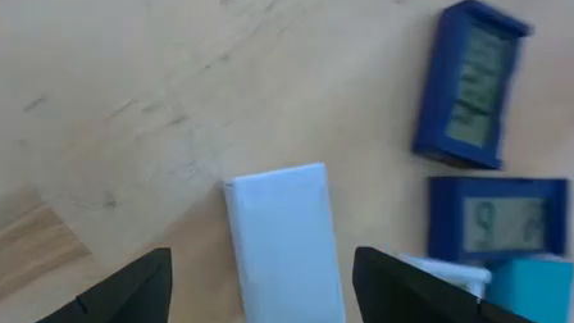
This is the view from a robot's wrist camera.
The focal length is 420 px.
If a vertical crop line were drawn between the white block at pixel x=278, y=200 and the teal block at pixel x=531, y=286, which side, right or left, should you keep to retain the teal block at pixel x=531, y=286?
right
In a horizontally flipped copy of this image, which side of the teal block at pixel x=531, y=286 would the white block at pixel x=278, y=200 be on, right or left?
right
